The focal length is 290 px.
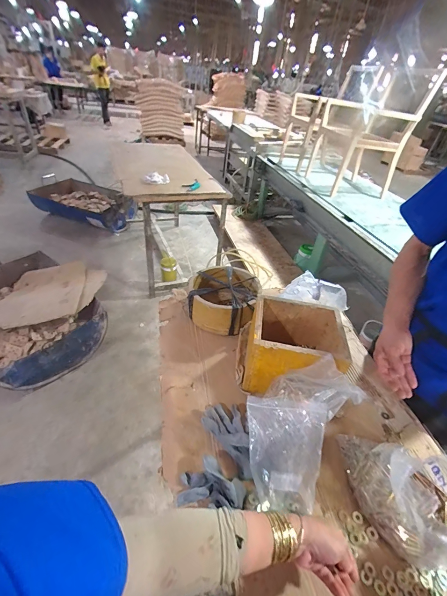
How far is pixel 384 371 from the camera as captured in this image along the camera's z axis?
0.674 metres

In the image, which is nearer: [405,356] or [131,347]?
[405,356]

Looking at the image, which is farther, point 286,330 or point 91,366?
point 91,366

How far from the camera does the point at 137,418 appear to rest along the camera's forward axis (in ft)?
5.176

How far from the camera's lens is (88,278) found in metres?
1.999

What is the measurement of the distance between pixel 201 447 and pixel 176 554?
31.3 cm

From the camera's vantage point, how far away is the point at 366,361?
0.847m

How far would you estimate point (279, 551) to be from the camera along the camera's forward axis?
1.205ft

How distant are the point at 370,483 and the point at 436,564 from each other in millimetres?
134

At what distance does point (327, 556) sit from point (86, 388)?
1.573 meters

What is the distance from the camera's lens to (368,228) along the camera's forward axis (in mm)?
2069

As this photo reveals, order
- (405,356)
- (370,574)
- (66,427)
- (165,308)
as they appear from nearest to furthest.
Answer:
1. (370,574)
2. (405,356)
3. (165,308)
4. (66,427)

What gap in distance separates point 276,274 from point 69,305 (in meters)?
1.630

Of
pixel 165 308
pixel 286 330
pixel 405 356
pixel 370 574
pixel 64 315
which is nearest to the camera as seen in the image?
pixel 370 574

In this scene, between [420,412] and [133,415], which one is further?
[133,415]

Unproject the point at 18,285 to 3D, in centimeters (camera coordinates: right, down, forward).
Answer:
(-151.2, -9.1, 211.8)

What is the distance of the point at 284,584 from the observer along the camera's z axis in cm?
45.5

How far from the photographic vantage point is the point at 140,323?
204.9 cm

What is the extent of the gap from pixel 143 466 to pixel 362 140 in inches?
109.69

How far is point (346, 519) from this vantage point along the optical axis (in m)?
0.532

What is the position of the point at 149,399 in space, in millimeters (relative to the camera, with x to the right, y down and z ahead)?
(-415, 573, 1619)

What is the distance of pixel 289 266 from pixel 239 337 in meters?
1.966

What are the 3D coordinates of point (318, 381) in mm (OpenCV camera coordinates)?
(204, 179, 620)
